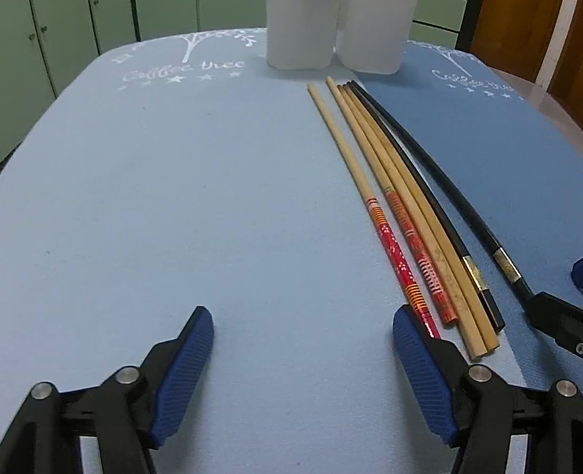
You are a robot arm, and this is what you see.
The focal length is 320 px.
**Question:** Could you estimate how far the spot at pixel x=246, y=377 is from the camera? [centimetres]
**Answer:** 11.2 centimetres

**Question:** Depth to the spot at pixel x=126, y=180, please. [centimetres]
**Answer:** 17.8 centimetres

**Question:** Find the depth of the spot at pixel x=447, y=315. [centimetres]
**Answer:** 12.6 centimetres

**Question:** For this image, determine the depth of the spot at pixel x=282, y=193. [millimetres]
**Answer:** 174 millimetres

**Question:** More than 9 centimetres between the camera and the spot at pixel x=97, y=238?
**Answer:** Yes

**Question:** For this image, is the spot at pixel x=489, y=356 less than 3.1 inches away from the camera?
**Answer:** No

